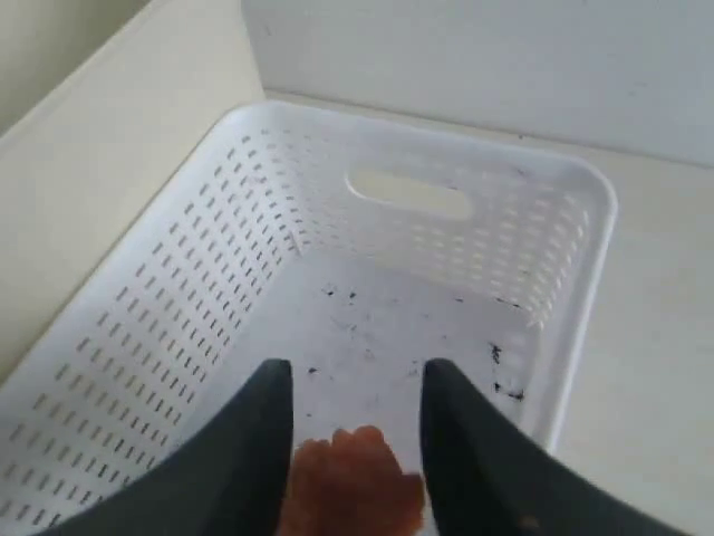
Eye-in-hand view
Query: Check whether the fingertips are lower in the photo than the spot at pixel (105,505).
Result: No.
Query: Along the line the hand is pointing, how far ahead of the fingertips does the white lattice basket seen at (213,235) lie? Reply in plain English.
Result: The fingertips would draw even with the white lattice basket seen at (213,235) after a forward move of 10.8 cm.
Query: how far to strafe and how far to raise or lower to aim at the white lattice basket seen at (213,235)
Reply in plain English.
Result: The gripper is lined up with the white lattice basket seen at (213,235) once it moves 5.7 cm left and 0.1 cm up.
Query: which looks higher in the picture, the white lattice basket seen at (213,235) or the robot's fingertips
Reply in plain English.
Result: The white lattice basket seen at (213,235) is higher in the picture.
